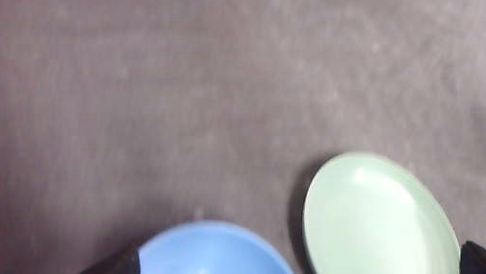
Q: Approach-axis distance from fingertips to the green plate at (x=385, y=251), please. A rough figure will do. Don't use digits.
A: two hundred eighty-five millimetres
Q: The green plate left of the gripper?
A: no
